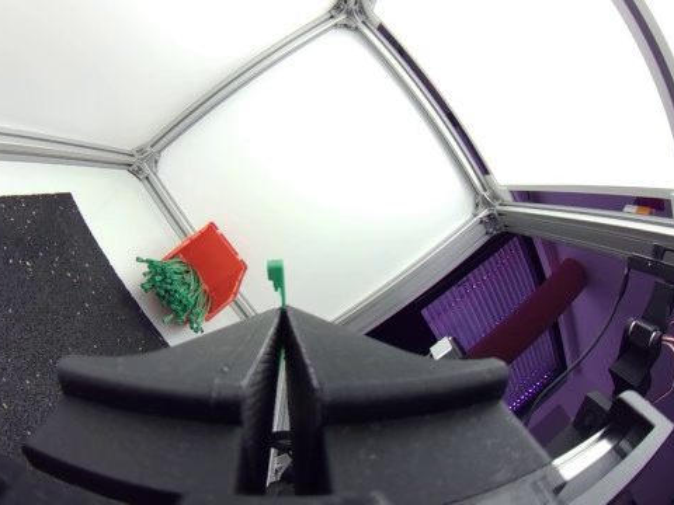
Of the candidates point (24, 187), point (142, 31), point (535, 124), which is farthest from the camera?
point (535, 124)

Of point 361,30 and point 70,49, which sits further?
point 361,30

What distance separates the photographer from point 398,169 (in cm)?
84.1

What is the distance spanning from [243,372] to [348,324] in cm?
84.5

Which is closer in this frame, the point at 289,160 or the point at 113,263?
the point at 113,263

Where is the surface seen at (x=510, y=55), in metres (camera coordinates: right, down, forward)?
(0.344, -0.349, 0.447)

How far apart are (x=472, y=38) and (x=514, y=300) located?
299.8 cm

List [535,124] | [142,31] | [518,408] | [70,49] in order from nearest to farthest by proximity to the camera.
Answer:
[70,49]
[142,31]
[535,124]
[518,408]

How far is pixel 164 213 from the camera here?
2.517ft

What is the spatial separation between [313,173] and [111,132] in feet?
1.723

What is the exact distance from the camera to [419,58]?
693mm

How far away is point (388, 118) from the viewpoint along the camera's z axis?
812mm

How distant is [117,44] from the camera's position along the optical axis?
1.106 ft

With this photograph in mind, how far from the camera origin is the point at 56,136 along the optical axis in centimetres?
38.8

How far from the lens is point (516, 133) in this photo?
0.596 metres

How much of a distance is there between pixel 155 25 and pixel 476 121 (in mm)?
732

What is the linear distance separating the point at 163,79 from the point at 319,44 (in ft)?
1.474

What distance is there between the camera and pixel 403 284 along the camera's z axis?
0.866 meters

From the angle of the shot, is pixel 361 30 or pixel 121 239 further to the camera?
pixel 361 30

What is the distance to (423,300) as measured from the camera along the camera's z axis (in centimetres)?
269.4

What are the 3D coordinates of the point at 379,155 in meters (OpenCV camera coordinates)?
(0.121, -0.260, 0.829)

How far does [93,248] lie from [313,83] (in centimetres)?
67.9

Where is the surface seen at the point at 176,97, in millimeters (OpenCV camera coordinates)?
(-381, -379, 635)
